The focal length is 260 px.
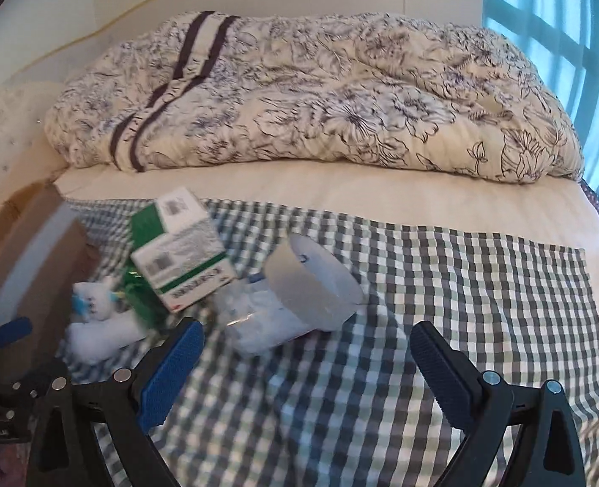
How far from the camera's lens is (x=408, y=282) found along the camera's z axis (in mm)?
234

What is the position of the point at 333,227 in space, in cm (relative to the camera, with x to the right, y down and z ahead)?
(3.7, -1.8, 28.3)

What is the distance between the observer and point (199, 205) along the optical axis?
0.723 feet

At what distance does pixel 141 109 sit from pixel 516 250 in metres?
0.823

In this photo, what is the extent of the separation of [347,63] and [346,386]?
64.4 centimetres

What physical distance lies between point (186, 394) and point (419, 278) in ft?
0.793

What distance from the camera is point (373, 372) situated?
18.0cm

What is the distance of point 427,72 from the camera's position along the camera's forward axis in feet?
1.234

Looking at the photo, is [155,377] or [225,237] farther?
[225,237]

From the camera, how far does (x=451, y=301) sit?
21.2 cm

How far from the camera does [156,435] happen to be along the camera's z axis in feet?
0.504

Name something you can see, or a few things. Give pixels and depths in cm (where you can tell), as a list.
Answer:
- bunched floral quilt (308, 98): 38.7 cm
- box (181, 246): 19.9 cm
- clear plastic container (283, 314)

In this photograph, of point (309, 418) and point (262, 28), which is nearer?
point (309, 418)

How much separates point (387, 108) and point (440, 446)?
425mm

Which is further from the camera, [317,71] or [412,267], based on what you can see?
[317,71]

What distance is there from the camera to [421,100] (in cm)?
34.3

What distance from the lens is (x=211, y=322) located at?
0.763ft

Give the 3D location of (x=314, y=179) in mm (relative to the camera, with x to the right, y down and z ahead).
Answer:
(22, -93, 370)
